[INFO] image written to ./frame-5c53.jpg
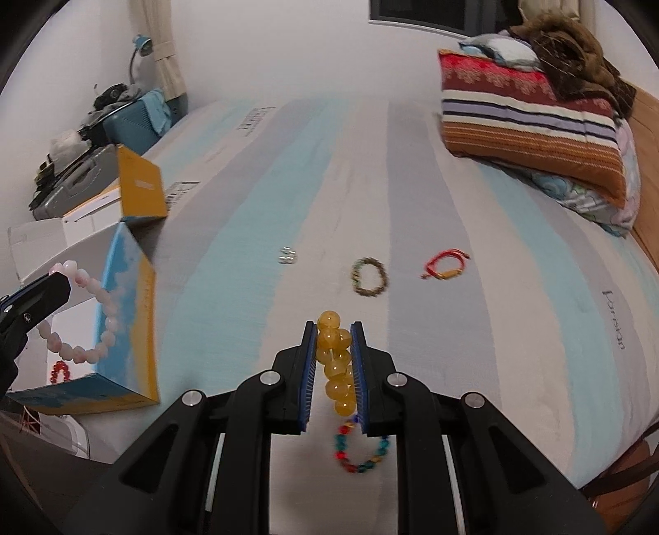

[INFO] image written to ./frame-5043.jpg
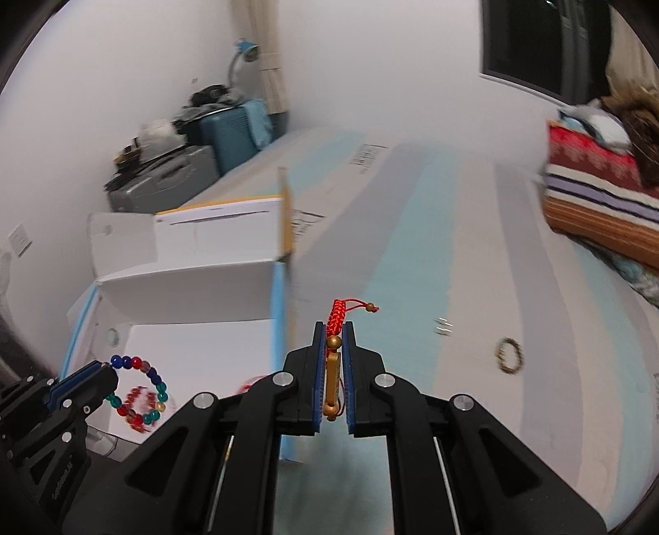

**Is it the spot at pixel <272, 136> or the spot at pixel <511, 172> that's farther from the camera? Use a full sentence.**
Between the spot at pixel <272, 136> and the spot at pixel <511, 172>, the one lying at greater depth is the spot at pixel <272, 136>.

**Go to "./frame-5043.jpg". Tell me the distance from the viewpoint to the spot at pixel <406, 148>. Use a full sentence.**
The z-distance from the camera to the spot at pixel <406, 148> is 993 mm.

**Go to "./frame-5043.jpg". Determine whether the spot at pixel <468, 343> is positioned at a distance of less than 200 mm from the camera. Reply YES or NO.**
NO

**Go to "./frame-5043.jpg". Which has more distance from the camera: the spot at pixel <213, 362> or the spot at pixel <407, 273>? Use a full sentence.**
Between the spot at pixel <407, 273> and the spot at pixel <213, 362>, the one lying at greater depth is the spot at pixel <407, 273>.

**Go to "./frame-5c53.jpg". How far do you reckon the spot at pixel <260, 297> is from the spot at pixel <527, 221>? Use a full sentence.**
The segment joining the spot at pixel <260, 297> and the spot at pixel <527, 221> has a length of 591 mm.

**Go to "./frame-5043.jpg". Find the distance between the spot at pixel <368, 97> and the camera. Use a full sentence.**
The scene depth at the spot at pixel <368, 97> is 1004 mm.

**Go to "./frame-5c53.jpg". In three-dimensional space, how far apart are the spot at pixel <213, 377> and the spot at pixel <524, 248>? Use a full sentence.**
The spot at pixel <213, 377> and the spot at pixel <524, 248> are 568 mm apart.

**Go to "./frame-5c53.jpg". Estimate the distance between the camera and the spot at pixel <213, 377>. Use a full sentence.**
The camera is separated from the spot at pixel <213, 377> by 259 mm.

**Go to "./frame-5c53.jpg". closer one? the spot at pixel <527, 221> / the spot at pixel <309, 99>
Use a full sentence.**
Weighing the spot at pixel <527, 221> against the spot at pixel <309, 99> for camera distance, the nearer is the spot at pixel <527, 221>.

